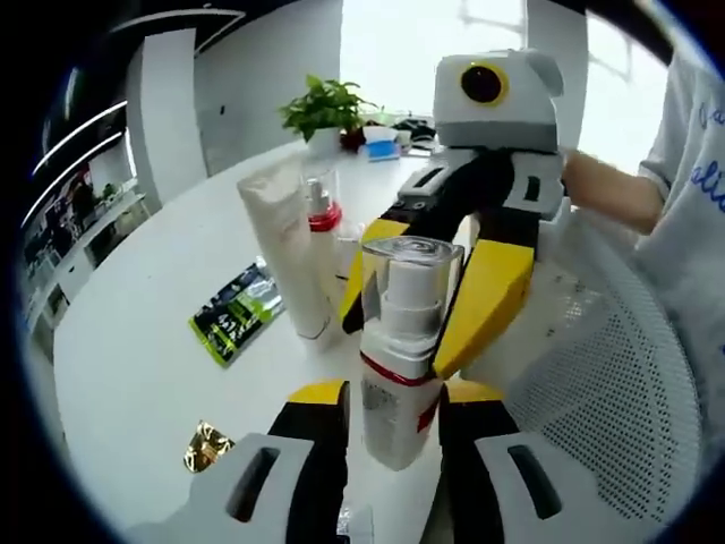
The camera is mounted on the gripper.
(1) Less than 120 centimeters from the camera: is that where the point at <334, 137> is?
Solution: Yes.
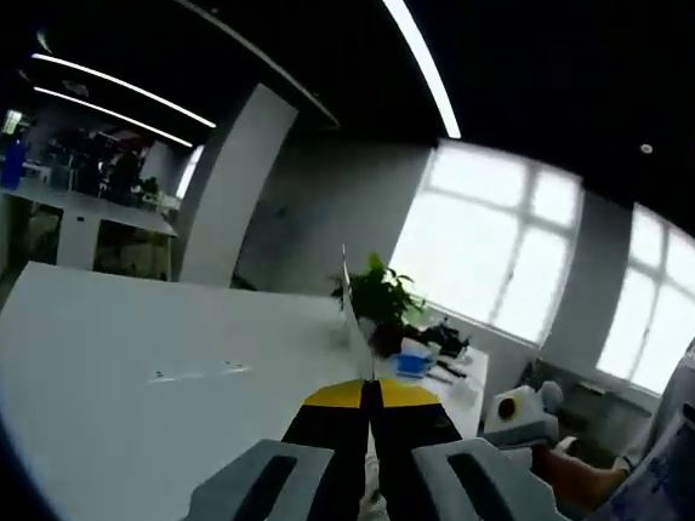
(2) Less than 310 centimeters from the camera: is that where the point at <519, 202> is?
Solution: Yes.
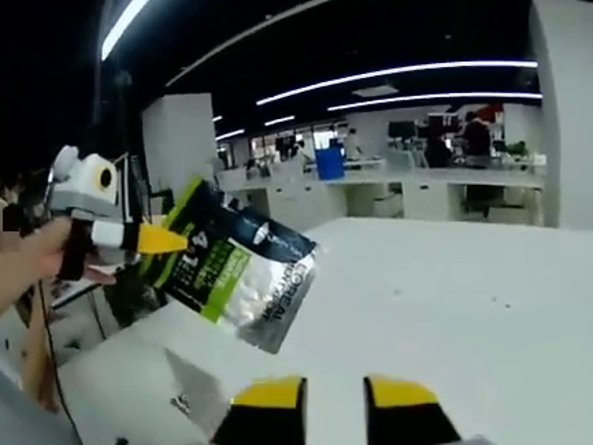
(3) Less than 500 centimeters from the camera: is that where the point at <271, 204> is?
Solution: Yes.
